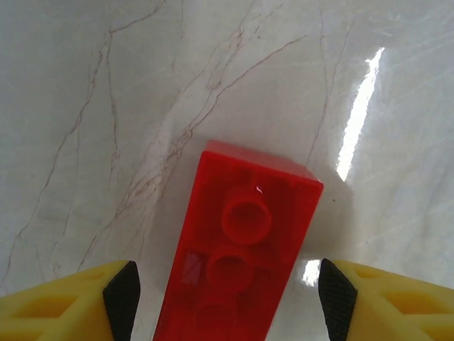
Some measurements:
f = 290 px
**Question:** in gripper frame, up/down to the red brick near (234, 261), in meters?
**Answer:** Up 0.013 m.

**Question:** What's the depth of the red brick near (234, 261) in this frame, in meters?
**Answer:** 0.081 m.

